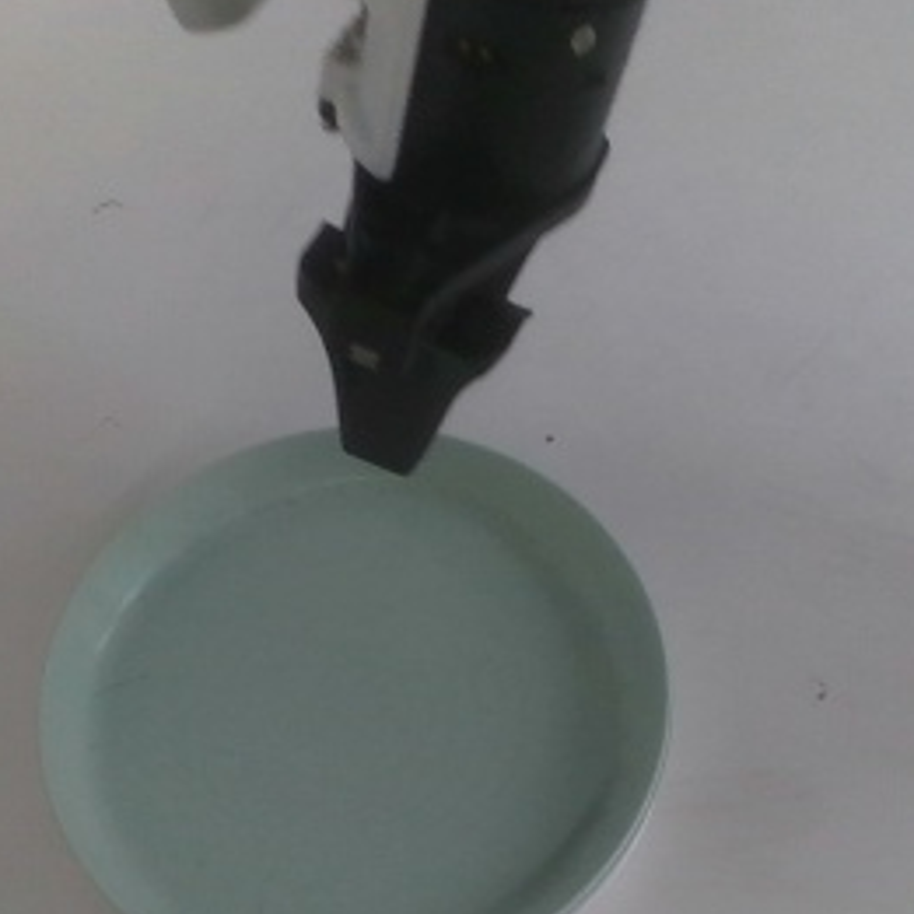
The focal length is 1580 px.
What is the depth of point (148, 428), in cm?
58.3
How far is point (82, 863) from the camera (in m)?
0.45
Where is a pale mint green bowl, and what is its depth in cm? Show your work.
Position in the image: (358, 663)
Opposite edges: (43, 712), (667, 712)
Span in the image = 667 - 43 = 624 px
True span ~ 19.0 cm
Depth = focal length * true span / span in the image = 1580 * 19.0 / 624 = 48.1 cm
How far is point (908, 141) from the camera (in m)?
0.63
